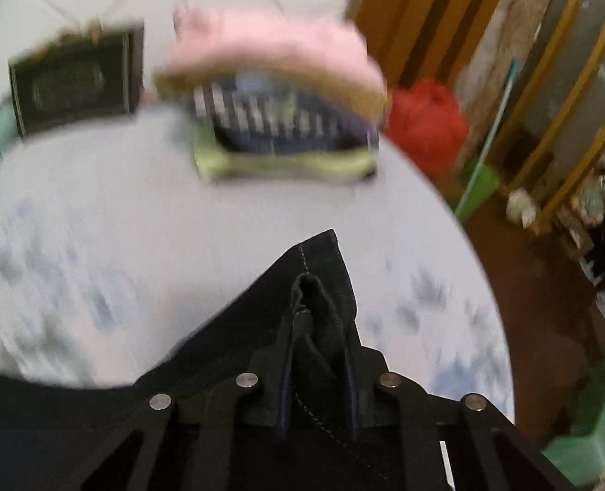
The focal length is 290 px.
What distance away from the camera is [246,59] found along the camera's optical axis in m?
0.253

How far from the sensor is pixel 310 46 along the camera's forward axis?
0.852 ft

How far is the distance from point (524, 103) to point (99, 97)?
160.8 centimetres

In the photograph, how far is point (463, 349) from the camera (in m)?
0.289

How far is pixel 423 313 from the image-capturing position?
313 millimetres

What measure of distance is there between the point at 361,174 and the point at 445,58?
2.463 ft

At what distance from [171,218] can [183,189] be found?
0.054 metres

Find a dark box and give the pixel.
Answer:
(74, 81)

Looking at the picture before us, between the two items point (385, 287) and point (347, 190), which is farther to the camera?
point (347, 190)

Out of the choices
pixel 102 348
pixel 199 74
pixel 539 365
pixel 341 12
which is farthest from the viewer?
pixel 539 365

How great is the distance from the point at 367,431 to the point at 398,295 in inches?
10.93

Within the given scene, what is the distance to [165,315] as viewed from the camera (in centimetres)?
24.4

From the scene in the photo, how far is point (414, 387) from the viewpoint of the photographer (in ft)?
0.237

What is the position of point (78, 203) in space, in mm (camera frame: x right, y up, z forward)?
(-305, 58, 294)

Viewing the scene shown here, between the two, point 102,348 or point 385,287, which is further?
point 385,287

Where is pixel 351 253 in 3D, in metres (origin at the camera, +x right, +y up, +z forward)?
(0.060, -0.009, 0.346)

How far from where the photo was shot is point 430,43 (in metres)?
0.672

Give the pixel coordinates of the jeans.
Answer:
[318,271]

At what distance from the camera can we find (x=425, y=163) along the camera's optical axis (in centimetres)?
87.5
